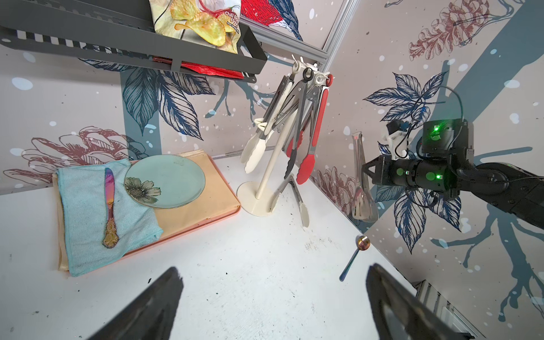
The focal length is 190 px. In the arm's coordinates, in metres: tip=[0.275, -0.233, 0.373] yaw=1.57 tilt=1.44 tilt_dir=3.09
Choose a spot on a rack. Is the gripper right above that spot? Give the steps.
Rack: pixel (99, 30)
Going straight down, the gripper lands: below the picture
Offset right in the picture ≈ -0.242 m
Offset up in the picture ≈ 0.253 m
Picture right, in the arm's axes = (cos(yaw), sin(yaw)) = (cos(1.57), sin(1.57)) = (0.001, 1.000)
Picture up, in the arm's axes = (-sin(yaw), cos(yaw)) = (-1.000, 0.001)
Move = offset right · picture right + offset up · picture up = -0.242 · (0.001, 1.000) + 0.253 · (-1.000, 0.001) = (-0.253, -0.242) m
Goal = tip + move = (0.275, -0.233) + (-0.253, -0.242) = (0.022, -0.475) m
Length of the move = √((-0.253)² + (-0.242)²) = 0.350 m
Lined up (within 0.02 m)? 0.350 ≥ 0.02, so no
